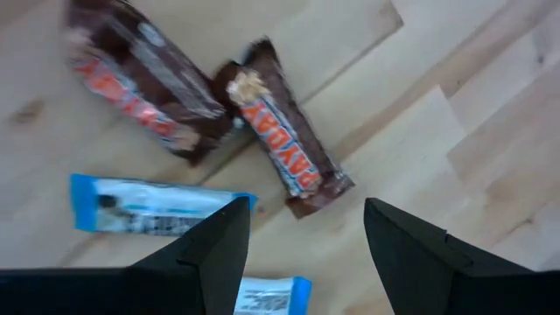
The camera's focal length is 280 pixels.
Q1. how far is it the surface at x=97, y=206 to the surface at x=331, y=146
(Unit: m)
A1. 0.134 metres

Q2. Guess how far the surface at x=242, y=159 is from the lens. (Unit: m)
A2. 0.166 metres

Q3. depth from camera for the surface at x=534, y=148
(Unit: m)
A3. 0.206 metres

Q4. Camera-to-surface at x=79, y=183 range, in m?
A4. 0.145 metres

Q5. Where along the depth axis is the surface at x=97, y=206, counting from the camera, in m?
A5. 0.147 metres

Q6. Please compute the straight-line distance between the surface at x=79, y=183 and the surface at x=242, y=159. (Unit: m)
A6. 0.085 metres

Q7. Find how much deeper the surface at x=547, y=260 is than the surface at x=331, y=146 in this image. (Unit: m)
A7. 0.051 metres

